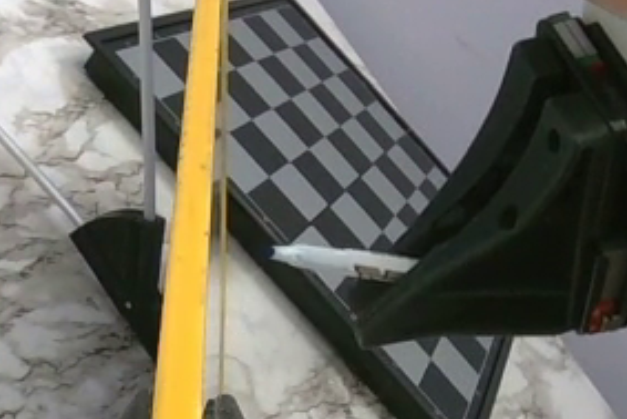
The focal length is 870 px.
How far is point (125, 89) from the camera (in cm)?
47.5
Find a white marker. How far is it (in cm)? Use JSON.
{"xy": [355, 262], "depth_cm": 31.7}
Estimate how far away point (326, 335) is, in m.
0.48
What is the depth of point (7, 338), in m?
0.34
